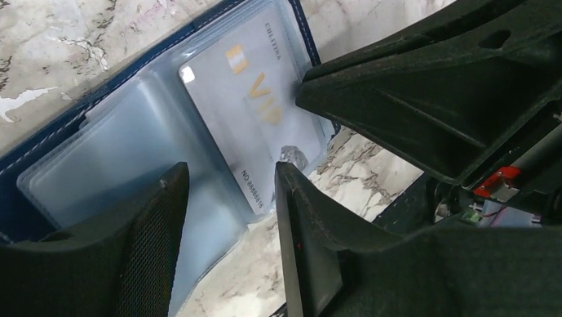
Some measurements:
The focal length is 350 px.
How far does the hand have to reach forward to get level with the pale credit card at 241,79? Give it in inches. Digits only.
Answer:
1.5
